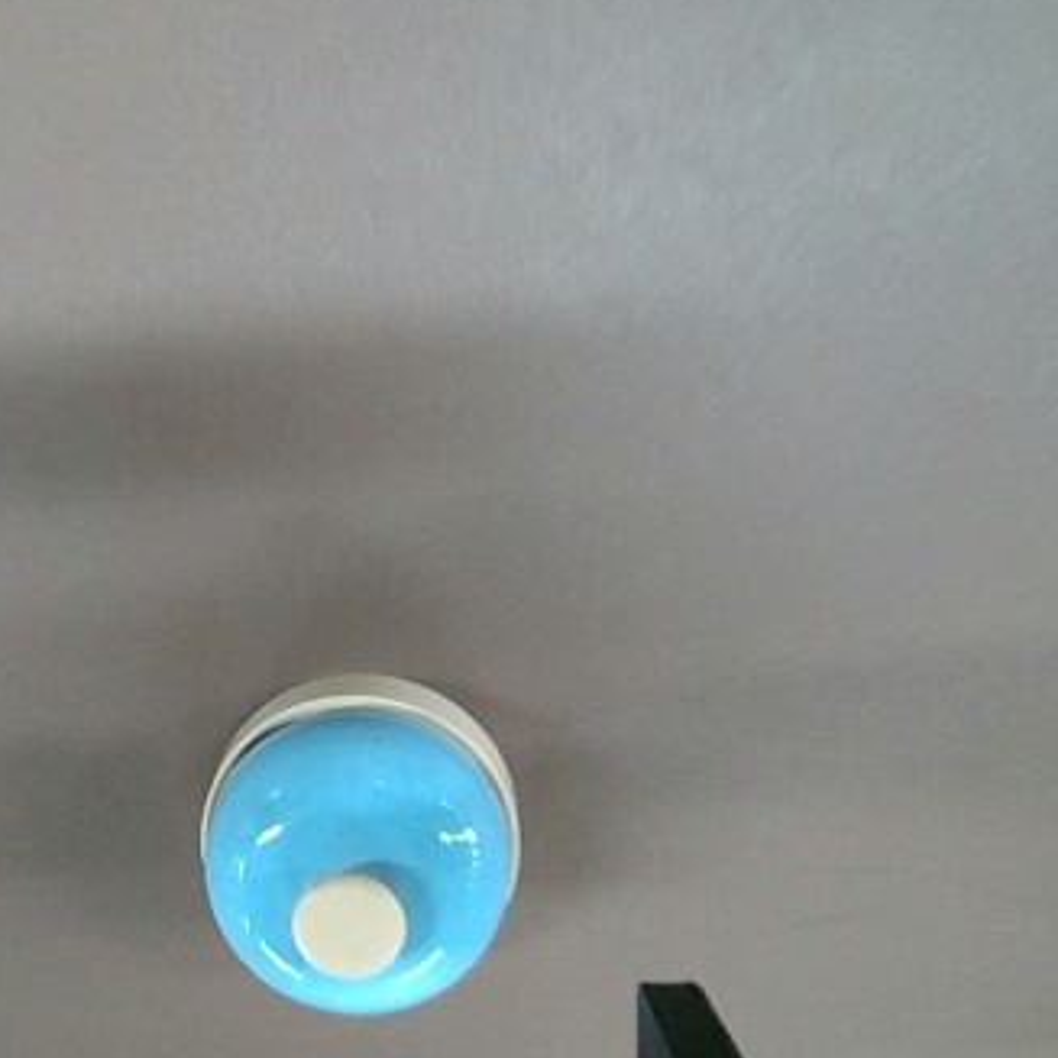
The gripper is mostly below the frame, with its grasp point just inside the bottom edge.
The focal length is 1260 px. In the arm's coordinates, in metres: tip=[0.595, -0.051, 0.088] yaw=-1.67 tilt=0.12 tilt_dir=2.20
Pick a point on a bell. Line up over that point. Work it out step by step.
Bell: pixel (360, 855)
Spot straight below the gripper: (315, 823)
Error right in the picture ≈ 0.008 m
Error up in the picture ≈ -0.005 m
Picture right, in the arm's axes = (cos(yaw), sin(yaw)) = (cos(-1.67), sin(-1.67)) = (-0.099, -0.995)
Picture up, in the arm's axes = (-sin(yaw), cos(yaw)) = (0.995, -0.099)
Move = error right × picture right + error up × picture up = 0.008 × (-0.099, -0.995) + (-0.005) × (0.995, -0.099) = (-0.006, -0.007) m
Target = tip + move = (0.595, -0.051) + (-0.006, -0.007) = (0.589, -0.058) m
Length of the move = √((-0.006)² + (-0.007)²) = 0.009 m
Lined up already (within 0.02 m)? 0.009 < 0.02, so yes
